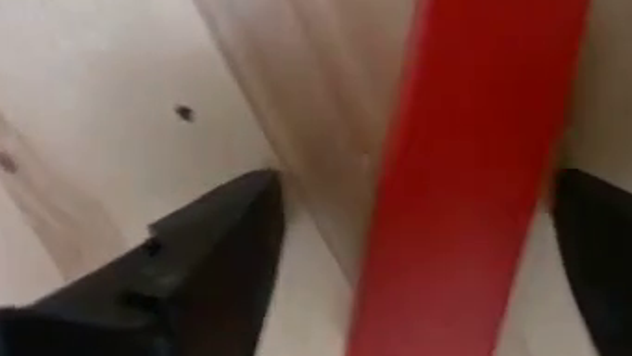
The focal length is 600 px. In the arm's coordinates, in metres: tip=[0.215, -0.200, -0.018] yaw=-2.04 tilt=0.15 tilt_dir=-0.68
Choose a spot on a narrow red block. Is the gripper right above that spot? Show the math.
Narrow red block: at (501, 23)
Where the gripper would land: (431, 197)
Offset right in the picture ≈ 0.008 m
Offset up in the picture ≈ 0.032 m
Picture right, in the arm's axes = (cos(yaw), sin(yaw)) = (cos(-2.04), sin(-2.04)) = (-0.452, -0.892)
Picture up, in the arm's axes = (-sin(yaw), cos(yaw)) = (0.892, -0.452)
Move = offset right × picture right + offset up × picture up = 0.008 × (-0.452, -0.892) + 0.032 × (0.892, -0.452) = (0.025, -0.022) m
Goal = tip + move = (0.215, -0.200) + (0.025, -0.022) = (0.240, -0.222) m
Distance to move = √(0.025² + (-0.022)²) = 0.033 m
Lined up (within 0.02 m)? 0.033 ≥ 0.02, so no
